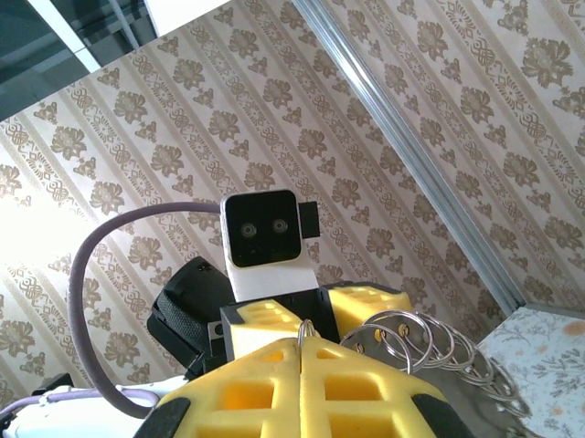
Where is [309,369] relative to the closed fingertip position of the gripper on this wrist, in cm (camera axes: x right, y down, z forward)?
(0.2, -0.5, -2.1)

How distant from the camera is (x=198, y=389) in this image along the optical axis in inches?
2.60

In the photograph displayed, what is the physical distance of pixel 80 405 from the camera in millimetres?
331

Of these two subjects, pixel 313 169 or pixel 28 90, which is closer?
pixel 313 169

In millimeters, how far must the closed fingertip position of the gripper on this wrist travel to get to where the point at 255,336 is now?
41

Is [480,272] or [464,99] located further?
[480,272]

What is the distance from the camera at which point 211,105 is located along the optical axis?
2.538ft

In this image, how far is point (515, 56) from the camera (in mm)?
500

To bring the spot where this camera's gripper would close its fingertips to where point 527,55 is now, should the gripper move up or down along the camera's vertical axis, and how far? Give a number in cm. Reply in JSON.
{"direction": "up", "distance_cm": 26.1}

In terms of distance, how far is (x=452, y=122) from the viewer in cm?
68.2

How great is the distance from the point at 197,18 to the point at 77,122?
0.34 meters

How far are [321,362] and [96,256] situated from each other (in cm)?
75.6

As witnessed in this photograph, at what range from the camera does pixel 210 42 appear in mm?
783

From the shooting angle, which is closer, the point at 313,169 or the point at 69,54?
the point at 313,169

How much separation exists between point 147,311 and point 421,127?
691 millimetres

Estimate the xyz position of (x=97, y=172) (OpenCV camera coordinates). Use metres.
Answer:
(-0.403, -0.094, 0.723)

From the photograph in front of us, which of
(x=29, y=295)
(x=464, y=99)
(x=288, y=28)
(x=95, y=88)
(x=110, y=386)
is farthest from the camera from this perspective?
(x=288, y=28)

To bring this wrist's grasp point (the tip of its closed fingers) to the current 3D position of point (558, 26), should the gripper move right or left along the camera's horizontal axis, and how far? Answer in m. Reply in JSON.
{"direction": "right", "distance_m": 0.322}

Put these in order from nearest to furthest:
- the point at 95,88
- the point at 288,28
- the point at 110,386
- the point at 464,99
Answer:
1. the point at 110,386
2. the point at 464,99
3. the point at 95,88
4. the point at 288,28

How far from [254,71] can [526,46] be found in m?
0.52

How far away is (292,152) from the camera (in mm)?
795

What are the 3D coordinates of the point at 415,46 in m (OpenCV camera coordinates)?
(0.220, -0.314, 0.647)

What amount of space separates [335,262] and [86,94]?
63.1 cm

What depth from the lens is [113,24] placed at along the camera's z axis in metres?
2.71

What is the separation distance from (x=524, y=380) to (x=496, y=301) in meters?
0.27

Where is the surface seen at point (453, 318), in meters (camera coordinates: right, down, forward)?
(0.367, 0.232, 0.821)

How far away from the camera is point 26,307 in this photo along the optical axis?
682 mm
